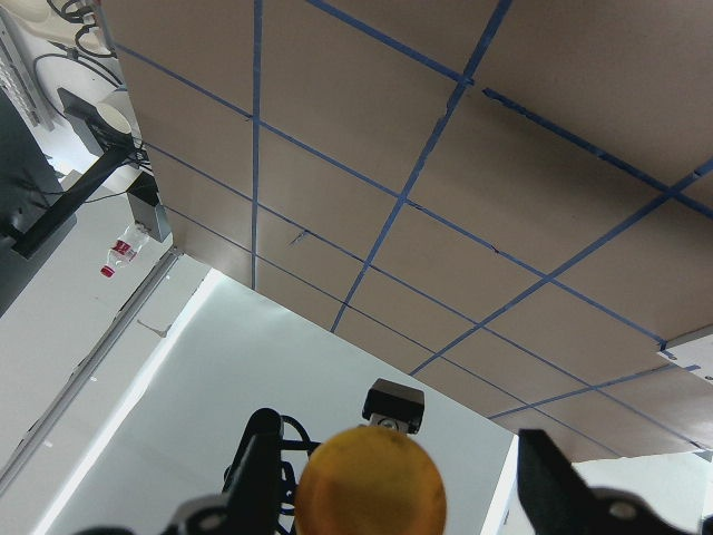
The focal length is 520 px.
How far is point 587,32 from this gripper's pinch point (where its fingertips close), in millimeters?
415

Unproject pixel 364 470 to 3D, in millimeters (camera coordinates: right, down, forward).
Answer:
(2, 53, 134)

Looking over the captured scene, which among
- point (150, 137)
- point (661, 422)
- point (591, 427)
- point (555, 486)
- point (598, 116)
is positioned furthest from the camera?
point (591, 427)

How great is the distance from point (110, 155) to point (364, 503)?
1196 millimetres

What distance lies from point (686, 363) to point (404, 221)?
0.466 m

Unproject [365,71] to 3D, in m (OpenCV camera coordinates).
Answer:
(0.008, -0.218, 0.578)

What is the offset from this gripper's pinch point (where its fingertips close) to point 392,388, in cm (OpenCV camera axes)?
(0.8, 1.3, 14.4)

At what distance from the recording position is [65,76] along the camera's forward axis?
1048mm

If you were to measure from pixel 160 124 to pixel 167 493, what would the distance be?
184.7 centimetres

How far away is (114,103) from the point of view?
0.913 metres

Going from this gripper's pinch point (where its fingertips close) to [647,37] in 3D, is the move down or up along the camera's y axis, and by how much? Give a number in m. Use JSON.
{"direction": "up", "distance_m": 0.243}

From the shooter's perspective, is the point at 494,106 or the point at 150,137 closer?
the point at 494,106

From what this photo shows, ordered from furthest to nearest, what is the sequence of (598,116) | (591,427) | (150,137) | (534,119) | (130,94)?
(591,427) → (150,137) → (130,94) → (534,119) → (598,116)

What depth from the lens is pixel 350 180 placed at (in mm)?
766

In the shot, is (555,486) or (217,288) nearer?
(555,486)

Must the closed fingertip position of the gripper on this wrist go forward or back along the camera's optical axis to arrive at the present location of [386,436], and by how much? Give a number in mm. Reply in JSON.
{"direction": "back", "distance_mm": 22}

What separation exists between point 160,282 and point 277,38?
909mm

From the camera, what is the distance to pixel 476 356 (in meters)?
1.108

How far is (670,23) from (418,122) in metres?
0.270

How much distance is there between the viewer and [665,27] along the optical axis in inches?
15.85

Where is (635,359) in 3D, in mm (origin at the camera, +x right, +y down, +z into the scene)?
(448, 149, 837)

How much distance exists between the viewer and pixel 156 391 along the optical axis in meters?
2.309

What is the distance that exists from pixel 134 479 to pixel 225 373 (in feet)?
1.859

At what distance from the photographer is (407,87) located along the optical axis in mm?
572

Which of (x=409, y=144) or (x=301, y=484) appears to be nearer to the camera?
(x=301, y=484)

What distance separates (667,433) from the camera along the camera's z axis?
1015 millimetres

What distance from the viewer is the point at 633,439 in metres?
1.118
